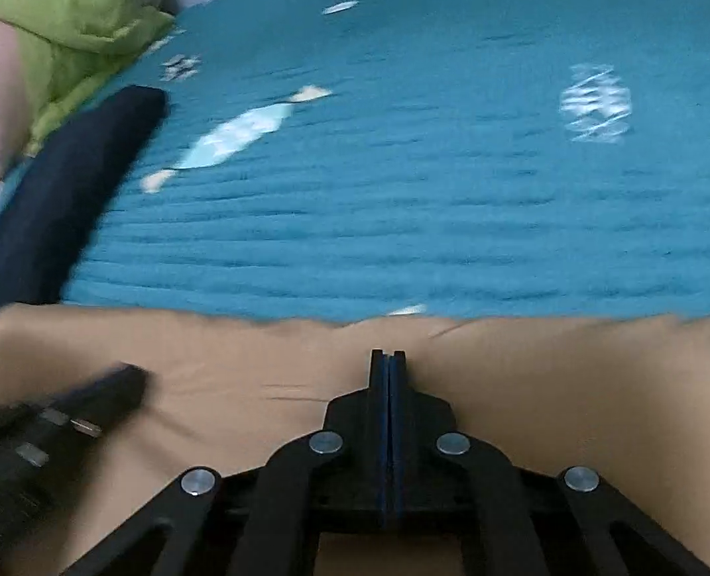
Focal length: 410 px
camera-to-pixel [421, 8] minus camera-to-pixel [638, 189]? Answer: 20.8 cm
Could you estimate how far pixel [361, 521] is from the camera? Answer: 6.7 cm
Between pixel [638, 189] and pixel [421, 8], what's the distance? Answer: 34.7 cm
Which one's nearer, pixel [440, 482] or pixel [225, 431]? Answer: pixel [440, 482]
Pixel [278, 309] or pixel [173, 50]: which one is farther away from the camera? Answer: pixel [173, 50]
How far is pixel [361, 521] located from pixel [440, 482]? Answer: 1.7 cm
